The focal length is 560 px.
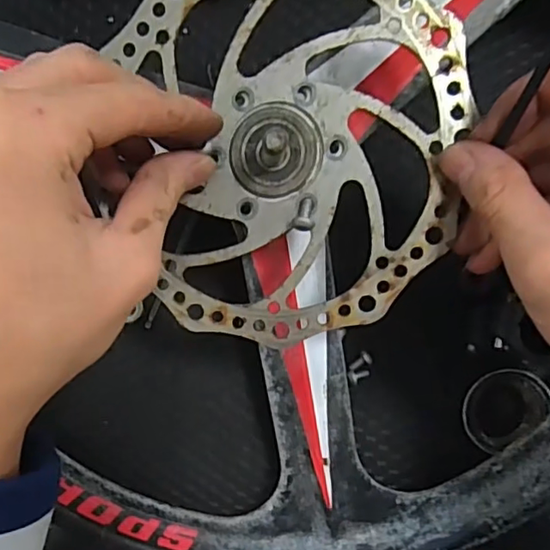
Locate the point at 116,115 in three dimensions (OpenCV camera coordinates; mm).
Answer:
(-47, -46, 167)

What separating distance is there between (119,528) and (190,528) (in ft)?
0.12

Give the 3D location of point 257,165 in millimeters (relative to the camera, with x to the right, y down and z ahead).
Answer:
(-9, -42, 234)

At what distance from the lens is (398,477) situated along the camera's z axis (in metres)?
0.30

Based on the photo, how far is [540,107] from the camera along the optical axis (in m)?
0.22

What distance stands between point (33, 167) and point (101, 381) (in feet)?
0.57

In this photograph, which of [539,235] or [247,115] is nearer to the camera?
[539,235]

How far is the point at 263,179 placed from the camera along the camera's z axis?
23.5cm

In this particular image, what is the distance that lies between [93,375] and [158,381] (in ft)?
0.12

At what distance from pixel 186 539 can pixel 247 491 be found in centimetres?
4.2

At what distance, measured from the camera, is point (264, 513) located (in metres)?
0.28

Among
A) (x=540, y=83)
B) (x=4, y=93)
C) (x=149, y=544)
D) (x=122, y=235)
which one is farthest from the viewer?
(x=149, y=544)

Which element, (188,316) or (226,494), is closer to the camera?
(188,316)

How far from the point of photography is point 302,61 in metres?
0.23

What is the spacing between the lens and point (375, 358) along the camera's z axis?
303 millimetres

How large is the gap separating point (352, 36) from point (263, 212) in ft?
0.23

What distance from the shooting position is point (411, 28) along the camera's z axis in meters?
0.23

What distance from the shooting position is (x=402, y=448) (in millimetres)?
298

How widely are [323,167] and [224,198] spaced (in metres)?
0.04

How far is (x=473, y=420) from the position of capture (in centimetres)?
28.7

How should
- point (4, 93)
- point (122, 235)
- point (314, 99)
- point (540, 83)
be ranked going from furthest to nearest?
1. point (314, 99)
2. point (540, 83)
3. point (122, 235)
4. point (4, 93)

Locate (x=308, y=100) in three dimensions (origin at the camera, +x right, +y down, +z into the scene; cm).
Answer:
(1.1, -6.6, 23.3)
